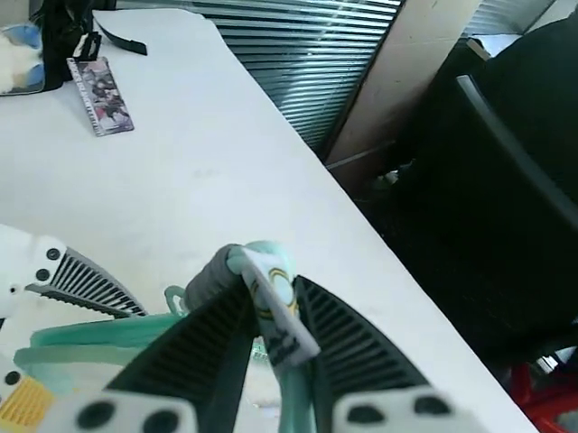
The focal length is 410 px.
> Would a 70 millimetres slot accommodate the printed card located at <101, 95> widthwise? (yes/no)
Yes.
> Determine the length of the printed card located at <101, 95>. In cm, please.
9.4 centimetres end to end.
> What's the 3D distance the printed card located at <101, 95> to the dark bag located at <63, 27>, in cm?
About 8.1 centimetres.
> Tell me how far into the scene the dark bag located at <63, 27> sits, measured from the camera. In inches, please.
I'd say 18.1 inches.
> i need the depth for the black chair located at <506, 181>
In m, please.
The black chair located at <506, 181> sits about 0.558 metres away.
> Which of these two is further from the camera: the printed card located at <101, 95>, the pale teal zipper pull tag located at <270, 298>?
The printed card is further away.
